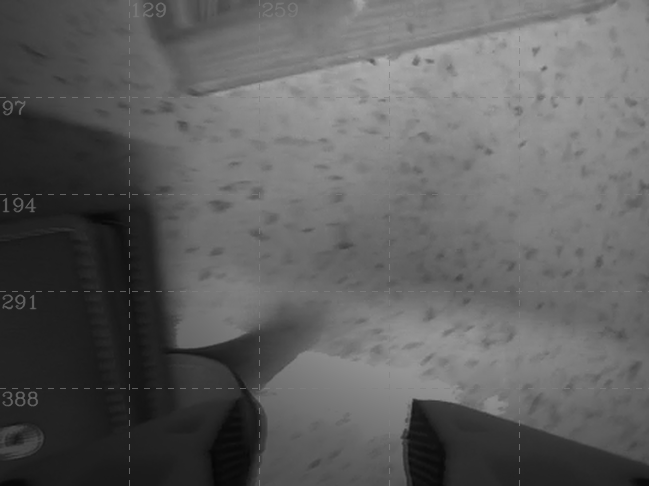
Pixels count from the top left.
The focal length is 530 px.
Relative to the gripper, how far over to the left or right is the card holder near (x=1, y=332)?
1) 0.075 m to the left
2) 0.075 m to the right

1

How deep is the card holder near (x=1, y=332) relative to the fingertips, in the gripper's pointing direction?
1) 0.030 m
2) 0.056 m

1

